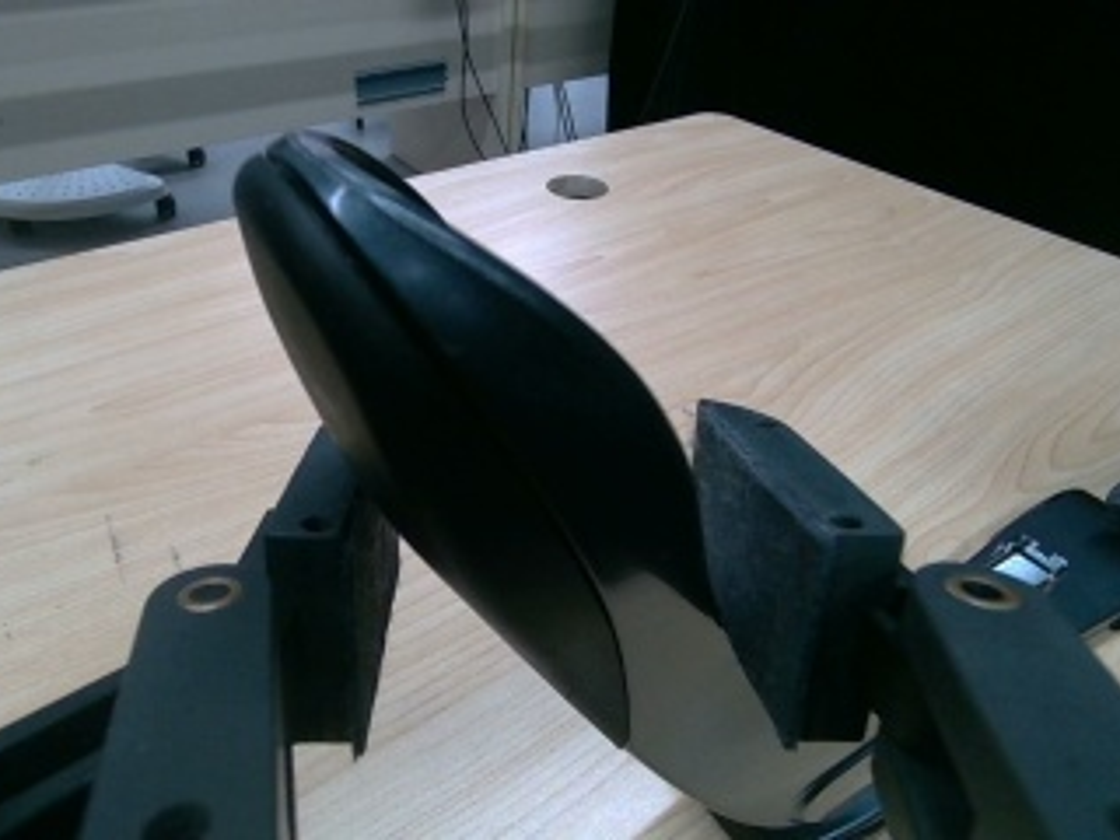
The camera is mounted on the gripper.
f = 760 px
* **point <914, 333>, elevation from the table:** 0cm.
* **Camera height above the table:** 24cm.
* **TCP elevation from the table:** 16cm.
